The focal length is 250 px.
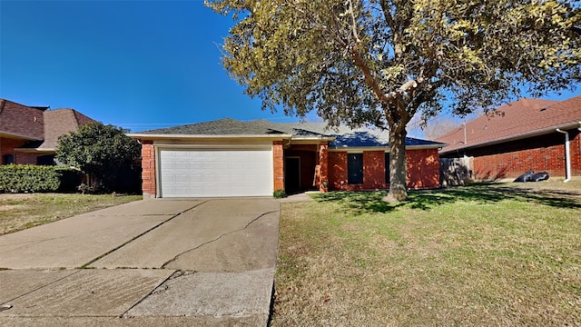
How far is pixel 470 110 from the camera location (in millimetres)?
8828

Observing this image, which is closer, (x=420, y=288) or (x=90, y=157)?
(x=420, y=288)

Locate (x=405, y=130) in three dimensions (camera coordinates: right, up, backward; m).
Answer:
(3.77, 1.09, -8.23)

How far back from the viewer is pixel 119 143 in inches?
518

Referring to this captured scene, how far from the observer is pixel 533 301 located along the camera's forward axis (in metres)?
2.59

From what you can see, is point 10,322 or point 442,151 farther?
point 442,151

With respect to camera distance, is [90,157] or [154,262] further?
[90,157]

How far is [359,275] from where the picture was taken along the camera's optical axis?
329cm

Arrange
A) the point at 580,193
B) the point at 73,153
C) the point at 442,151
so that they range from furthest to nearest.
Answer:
the point at 442,151, the point at 73,153, the point at 580,193

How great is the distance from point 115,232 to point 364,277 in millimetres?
5504

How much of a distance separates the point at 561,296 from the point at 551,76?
6.93m

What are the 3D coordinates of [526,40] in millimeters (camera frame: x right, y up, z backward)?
(4499, 2340, -4777)

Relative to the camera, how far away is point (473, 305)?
256 cm

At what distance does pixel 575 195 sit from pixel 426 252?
7426mm

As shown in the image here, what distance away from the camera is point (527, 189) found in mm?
9781

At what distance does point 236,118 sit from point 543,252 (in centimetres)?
1352

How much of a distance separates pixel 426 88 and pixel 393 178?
113 inches

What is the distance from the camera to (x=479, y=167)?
1723 cm

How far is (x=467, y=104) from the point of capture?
336 inches

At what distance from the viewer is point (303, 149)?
13703 mm

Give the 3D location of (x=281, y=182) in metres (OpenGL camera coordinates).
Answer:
(-0.39, -0.85, -11.44)

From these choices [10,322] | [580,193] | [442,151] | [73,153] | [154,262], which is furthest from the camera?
[442,151]

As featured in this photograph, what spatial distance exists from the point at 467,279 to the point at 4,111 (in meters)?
24.9
